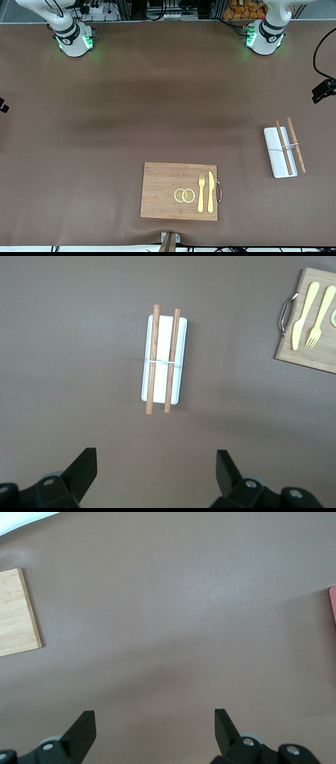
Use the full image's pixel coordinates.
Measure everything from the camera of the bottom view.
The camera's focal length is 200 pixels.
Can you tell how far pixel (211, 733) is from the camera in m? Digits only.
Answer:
0.59
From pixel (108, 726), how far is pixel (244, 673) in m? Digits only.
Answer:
0.44
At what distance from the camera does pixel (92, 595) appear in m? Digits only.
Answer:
0.58
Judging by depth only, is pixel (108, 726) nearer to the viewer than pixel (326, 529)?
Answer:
No
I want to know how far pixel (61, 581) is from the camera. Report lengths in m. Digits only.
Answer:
0.58
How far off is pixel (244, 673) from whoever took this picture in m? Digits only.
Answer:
0.56
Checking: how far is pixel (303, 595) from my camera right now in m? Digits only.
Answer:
0.52
